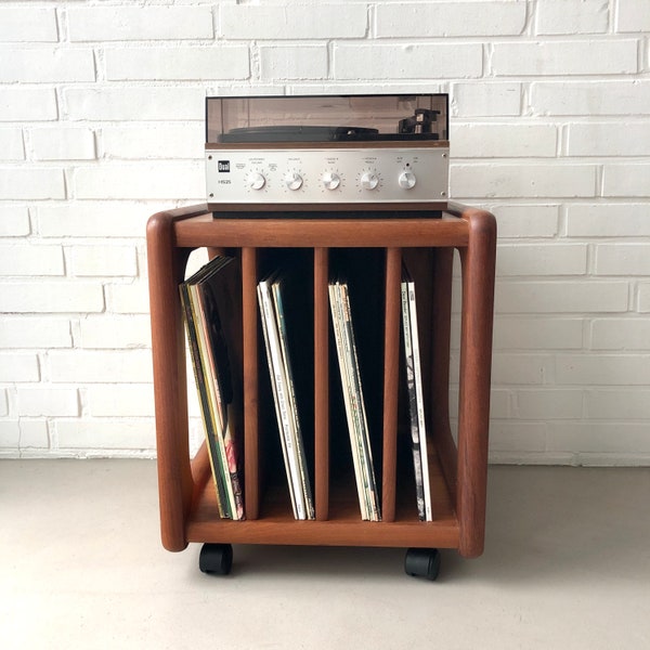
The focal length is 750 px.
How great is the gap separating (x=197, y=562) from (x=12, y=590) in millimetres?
267

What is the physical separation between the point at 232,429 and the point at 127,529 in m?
0.33

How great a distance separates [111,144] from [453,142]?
67cm

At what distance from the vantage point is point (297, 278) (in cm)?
127

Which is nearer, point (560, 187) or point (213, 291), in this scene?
point (213, 291)

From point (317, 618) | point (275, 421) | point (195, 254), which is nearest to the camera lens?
point (317, 618)

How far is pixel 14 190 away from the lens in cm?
150

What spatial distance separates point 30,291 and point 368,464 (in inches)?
33.2

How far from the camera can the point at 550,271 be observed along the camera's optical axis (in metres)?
1.50

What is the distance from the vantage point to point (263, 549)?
1201 millimetres

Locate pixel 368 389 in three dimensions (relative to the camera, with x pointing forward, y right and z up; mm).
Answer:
(1361, 79, -116)

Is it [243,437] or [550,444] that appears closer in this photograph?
[243,437]

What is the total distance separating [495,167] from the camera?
1.47m

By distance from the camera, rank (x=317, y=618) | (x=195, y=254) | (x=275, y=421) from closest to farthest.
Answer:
(x=317, y=618)
(x=275, y=421)
(x=195, y=254)

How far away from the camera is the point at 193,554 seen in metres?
1.20

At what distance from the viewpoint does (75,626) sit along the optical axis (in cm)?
100

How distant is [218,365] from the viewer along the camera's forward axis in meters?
1.05

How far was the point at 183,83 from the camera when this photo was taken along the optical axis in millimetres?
1455

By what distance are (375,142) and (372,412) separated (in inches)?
21.0

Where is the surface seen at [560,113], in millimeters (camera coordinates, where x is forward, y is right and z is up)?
(1440, 450, 404)

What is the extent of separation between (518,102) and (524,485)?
29.0 inches

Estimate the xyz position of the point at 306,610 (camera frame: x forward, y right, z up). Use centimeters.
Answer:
(104, -3, -39)

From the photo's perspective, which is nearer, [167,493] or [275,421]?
[167,493]
